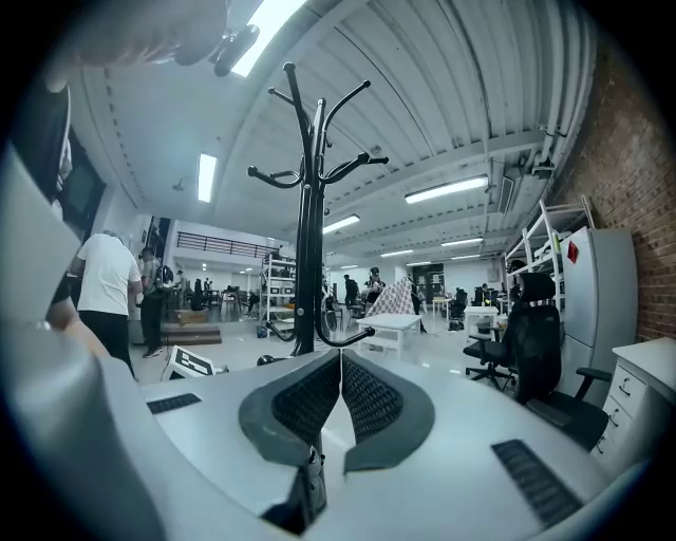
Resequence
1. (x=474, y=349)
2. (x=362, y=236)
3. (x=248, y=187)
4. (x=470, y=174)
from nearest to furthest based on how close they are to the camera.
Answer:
(x=474, y=349)
(x=470, y=174)
(x=248, y=187)
(x=362, y=236)

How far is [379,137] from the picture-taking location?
5.169 ft

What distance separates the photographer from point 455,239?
14.049ft

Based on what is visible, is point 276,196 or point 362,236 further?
point 362,236

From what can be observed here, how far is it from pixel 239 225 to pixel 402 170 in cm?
436.2

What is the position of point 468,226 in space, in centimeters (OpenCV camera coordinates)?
(351.0, -120.2, 358.1)

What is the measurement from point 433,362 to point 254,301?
17.181 feet

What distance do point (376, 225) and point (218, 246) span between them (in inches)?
218.45

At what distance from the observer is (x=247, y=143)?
5.059 feet

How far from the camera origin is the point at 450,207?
2.97m

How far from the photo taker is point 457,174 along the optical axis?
192.4 cm

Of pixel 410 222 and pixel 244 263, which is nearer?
pixel 410 222

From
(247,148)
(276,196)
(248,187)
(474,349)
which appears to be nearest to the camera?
(474,349)

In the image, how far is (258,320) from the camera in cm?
411.7

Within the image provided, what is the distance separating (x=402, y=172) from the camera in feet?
6.73

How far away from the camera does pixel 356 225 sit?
14.083ft

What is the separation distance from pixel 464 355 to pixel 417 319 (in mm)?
1597

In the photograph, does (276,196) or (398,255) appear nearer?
(276,196)

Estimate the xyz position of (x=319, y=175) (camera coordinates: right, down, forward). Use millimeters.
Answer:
(-44, -204, 312)

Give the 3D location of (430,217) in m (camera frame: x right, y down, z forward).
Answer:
(2.230, -1.320, 3.514)

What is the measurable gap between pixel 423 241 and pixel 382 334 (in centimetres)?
387.3

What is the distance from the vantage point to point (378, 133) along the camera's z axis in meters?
1.51

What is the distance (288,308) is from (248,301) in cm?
209.7
